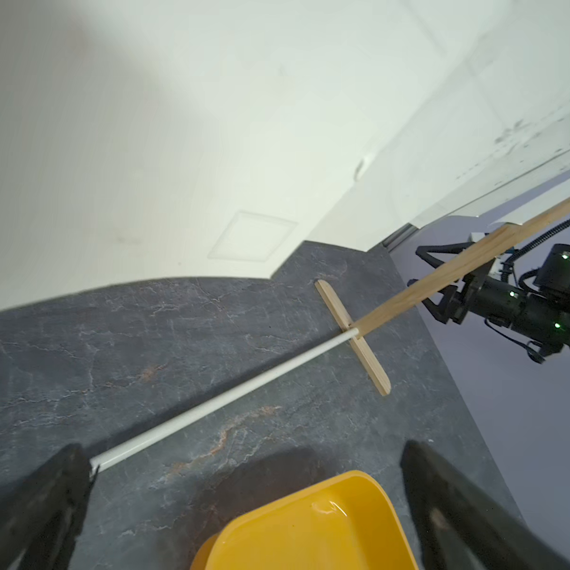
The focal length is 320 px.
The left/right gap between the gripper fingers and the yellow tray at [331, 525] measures 11.1 centimeters right.
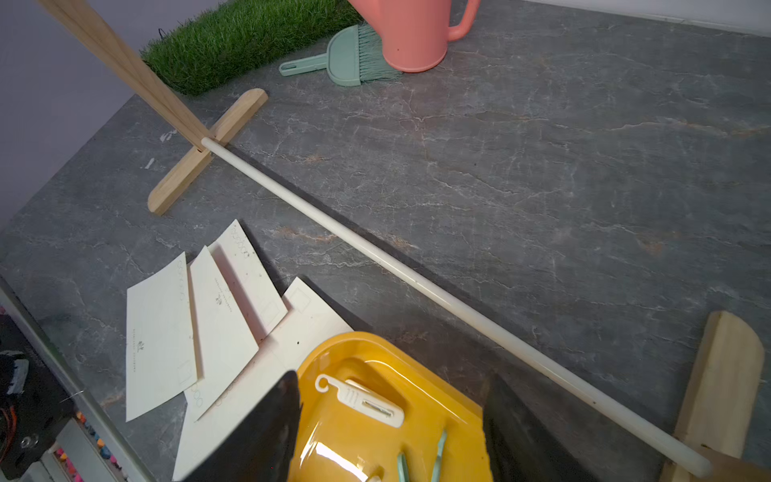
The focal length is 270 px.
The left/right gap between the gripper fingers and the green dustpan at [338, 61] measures 8.0 centimeters left.
